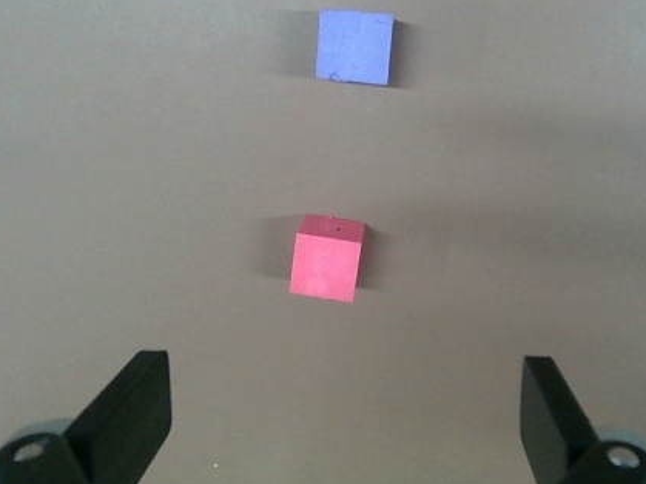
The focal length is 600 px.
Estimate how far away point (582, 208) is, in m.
0.596
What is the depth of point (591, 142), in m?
0.583
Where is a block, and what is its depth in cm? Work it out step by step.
Location: (329, 241)
Endpoints: (320, 296), (333, 217)
Span in the image = √((333 - 320)² + (296 - 217)²) = 80 px
Actual span ≈ 7.7 cm
Depth = focal length · actual span / span in the image = 600 · 7.7 / 80 = 57.8 cm
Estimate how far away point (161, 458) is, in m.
0.660
